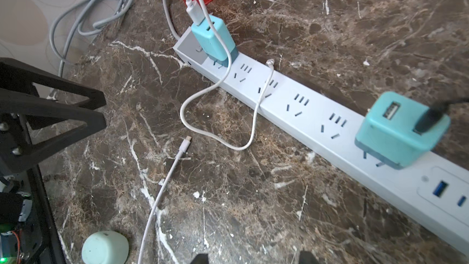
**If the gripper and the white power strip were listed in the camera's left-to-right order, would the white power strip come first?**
No.

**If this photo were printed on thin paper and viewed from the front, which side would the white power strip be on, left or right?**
Right.

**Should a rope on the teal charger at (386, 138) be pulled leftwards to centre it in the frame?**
Yes.

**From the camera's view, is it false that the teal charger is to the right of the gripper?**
No.

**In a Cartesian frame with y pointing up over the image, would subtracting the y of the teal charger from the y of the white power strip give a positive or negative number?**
Negative.

